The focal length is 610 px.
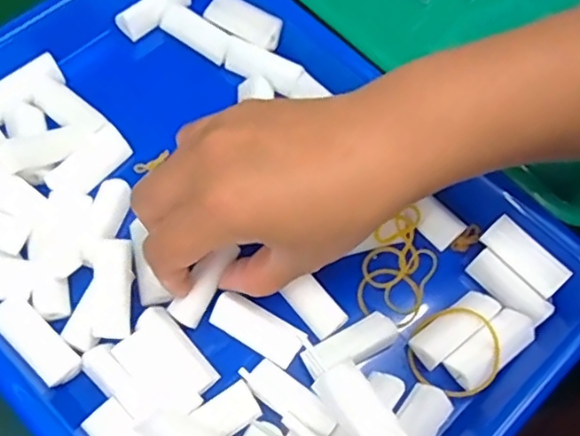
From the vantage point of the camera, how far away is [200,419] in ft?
0.865

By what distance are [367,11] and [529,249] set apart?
175 mm

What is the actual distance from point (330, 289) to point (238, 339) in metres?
0.053

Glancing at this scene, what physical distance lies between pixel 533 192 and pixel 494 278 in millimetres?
50

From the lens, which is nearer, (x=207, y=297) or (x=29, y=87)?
(x=207, y=297)

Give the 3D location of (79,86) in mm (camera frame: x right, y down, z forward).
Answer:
(-126, -77, 371)

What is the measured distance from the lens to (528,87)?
246 mm

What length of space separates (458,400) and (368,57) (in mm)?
194

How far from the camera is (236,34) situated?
0.364m

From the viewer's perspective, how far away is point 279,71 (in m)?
0.355

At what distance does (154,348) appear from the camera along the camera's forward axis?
275 mm

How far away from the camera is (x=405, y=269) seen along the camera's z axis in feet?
1.035

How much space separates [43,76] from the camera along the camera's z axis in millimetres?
335

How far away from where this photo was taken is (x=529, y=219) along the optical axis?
0.313 m

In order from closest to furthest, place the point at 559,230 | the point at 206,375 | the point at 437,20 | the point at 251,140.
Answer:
the point at 251,140, the point at 206,375, the point at 559,230, the point at 437,20

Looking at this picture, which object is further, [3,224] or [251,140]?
[3,224]

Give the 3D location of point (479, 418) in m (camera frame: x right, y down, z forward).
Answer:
(0.091, 0.097, 0.285)

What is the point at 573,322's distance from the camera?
0.984 ft

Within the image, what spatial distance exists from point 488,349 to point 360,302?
66 millimetres

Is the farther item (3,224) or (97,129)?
(97,129)

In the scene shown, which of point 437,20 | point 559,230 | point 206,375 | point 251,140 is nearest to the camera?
point 251,140

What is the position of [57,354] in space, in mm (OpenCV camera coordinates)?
(-106, 63, 273)
